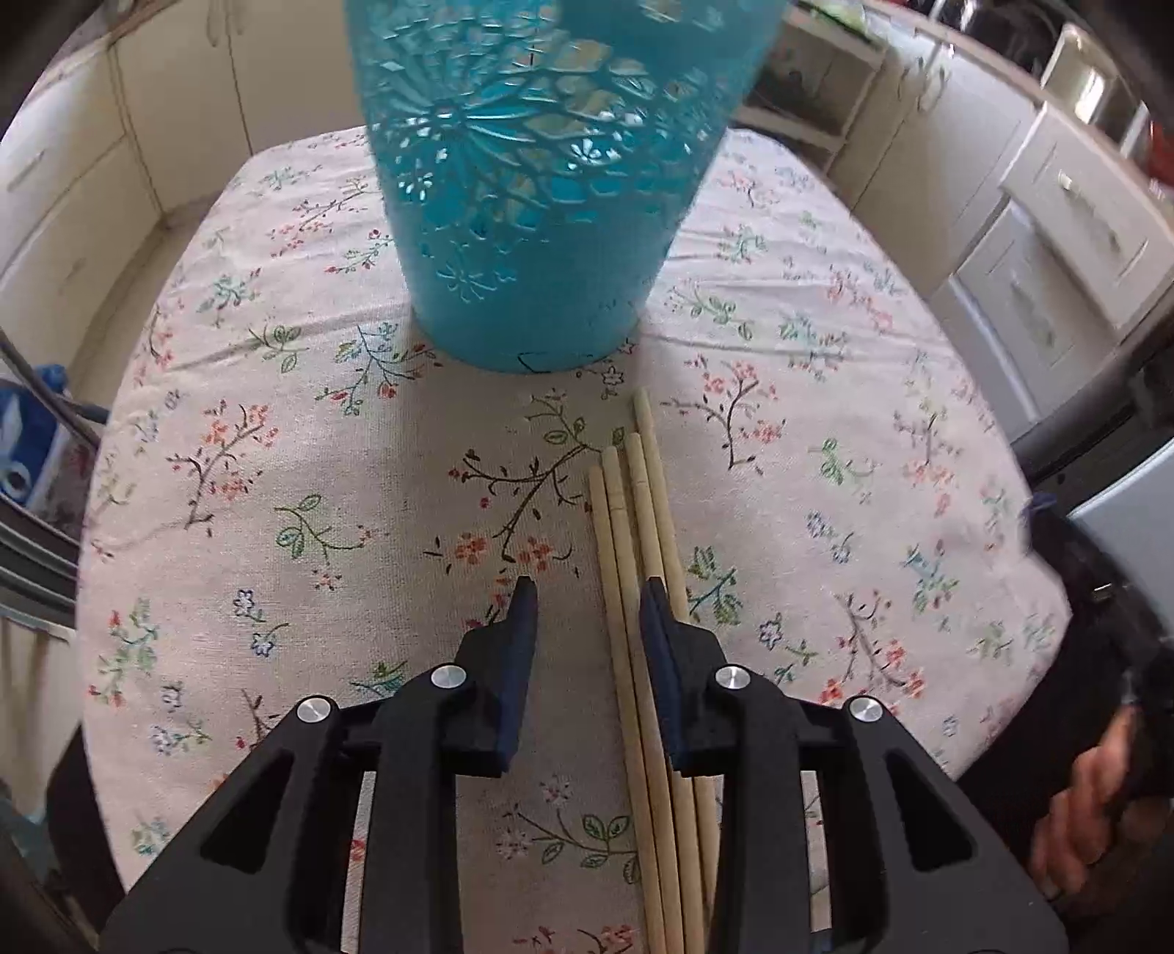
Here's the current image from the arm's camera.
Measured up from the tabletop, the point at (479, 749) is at 5.7 cm.
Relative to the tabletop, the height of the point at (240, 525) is 0.0 cm.
